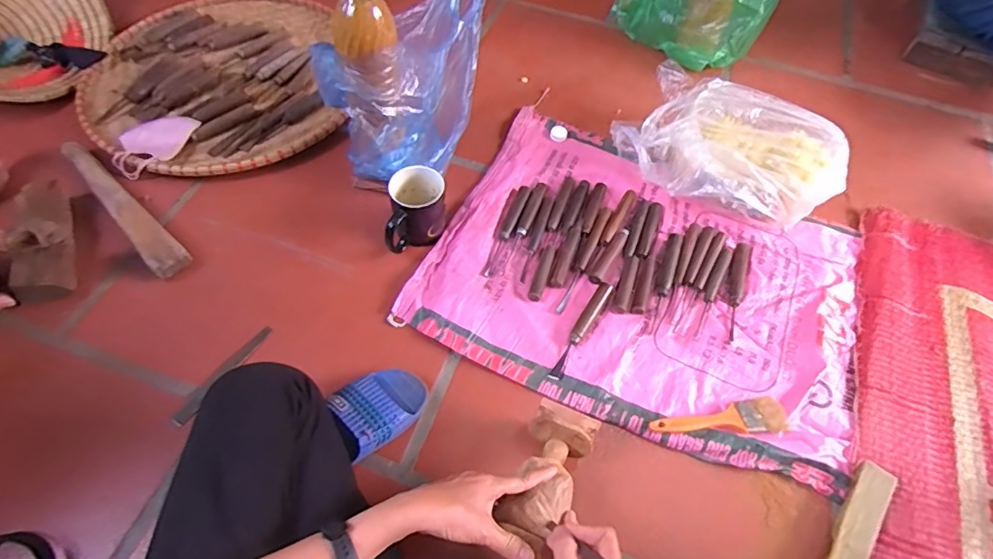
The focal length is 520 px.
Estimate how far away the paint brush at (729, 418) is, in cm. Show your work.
Edge pixels: (649, 423), (786, 418)
Real span across the line of sight ≈ 17.8 cm
Apparent span = √((786 − 649)² + (423 − 418)²) = 137 px
Depth = focal length × real span ÷ apparent span = 520 × 17.8 ÷ 137 = 67.6 cm
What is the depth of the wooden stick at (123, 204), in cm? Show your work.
Edge pixels: (60, 151), (180, 271)
Real span across the line of sight ≈ 25.9 cm
Apparent span = √((180 − 60)² + (271 − 151)²) = 170 px
Depth = focal length × real span ÷ apparent span = 520 × 25.9 ÷ 170 = 79.2 cm
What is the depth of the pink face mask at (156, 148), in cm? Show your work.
Edge pixels: (114, 166), (196, 119)
Real span across the line of sight ≈ 15.7 cm
Apparent span = √((196 − 114)² + (166 − 119)²) = 95 px
Depth = focal length × real span ÷ apparent span = 520 × 15.7 ÷ 95 = 85.9 cm
